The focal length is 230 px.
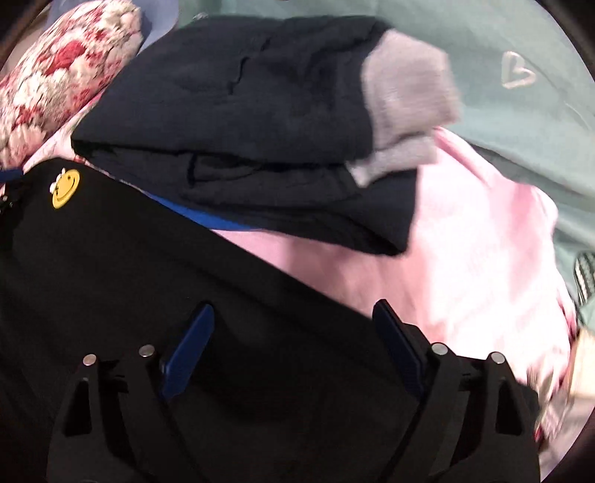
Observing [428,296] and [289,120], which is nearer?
[289,120]

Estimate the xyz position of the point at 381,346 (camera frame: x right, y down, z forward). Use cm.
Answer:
(5.1, 6.2, 11.9)

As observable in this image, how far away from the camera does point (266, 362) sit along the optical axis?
10.7 centimetres

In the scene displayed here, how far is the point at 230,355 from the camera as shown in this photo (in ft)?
0.344

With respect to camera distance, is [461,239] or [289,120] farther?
[461,239]

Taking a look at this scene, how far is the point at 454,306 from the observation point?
0.417ft

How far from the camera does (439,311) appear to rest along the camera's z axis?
4.96 inches

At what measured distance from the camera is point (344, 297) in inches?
5.08

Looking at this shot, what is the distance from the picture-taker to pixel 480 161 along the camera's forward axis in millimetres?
173

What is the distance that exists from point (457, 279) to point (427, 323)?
4.3 centimetres

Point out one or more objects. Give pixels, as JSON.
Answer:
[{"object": "teal sheet", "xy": [521, 123]}]

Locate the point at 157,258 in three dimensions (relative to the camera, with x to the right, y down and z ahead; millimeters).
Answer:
(-79, 9, 115)

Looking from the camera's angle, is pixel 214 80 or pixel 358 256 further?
pixel 358 256

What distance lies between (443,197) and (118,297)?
24.8 centimetres

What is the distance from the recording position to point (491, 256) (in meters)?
0.145

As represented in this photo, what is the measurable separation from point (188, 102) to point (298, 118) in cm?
5.0

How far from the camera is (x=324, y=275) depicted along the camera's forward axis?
0.134 meters

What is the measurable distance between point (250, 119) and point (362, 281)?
10.7 centimetres
